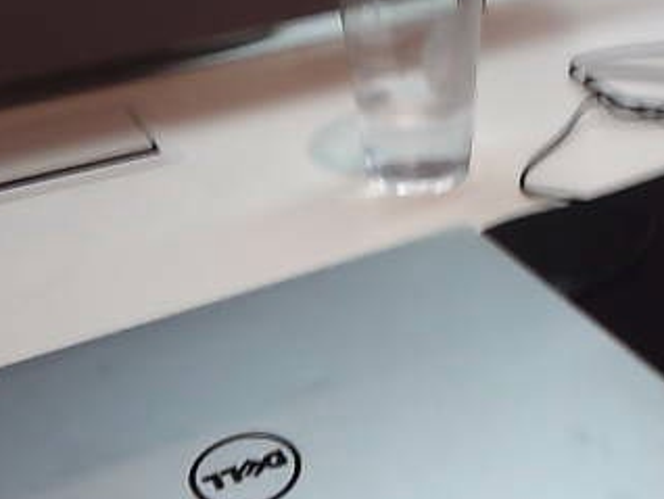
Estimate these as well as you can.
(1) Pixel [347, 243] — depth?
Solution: Roughly 52.1 cm.
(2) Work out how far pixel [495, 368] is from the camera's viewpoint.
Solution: The depth is 37.9 cm.
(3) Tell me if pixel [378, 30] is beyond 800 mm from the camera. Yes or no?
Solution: No
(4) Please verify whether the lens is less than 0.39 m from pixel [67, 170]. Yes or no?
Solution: No
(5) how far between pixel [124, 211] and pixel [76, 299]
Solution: My estimate is 9.4 cm.
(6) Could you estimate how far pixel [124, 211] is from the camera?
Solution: The depth is 57.9 cm.
